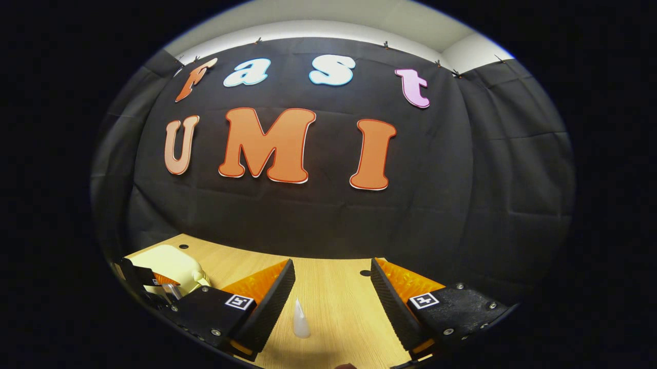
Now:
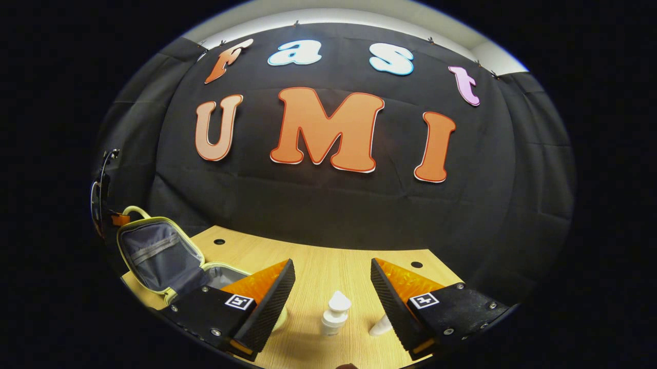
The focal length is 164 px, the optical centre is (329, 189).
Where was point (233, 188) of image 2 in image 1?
[193, 200]
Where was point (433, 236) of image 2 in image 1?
[383, 243]
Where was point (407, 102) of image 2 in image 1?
[341, 112]
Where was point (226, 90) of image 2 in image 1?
[190, 109]
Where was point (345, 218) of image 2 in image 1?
[285, 226]
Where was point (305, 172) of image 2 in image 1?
[248, 184]
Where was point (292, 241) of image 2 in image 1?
[245, 248]
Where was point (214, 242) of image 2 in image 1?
[180, 246]
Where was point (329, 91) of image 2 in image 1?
[267, 110]
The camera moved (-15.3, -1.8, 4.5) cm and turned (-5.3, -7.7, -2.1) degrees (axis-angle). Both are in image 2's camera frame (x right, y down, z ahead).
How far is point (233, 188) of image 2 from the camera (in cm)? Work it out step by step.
Same point in image 1: (193, 200)
Lens distortion: too large to triangulate
Depth ≈ 60.1 cm
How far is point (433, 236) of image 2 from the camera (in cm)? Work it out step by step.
Same point in image 1: (383, 243)
Lens distortion: too large to triangulate
Depth ≈ 61.9 cm
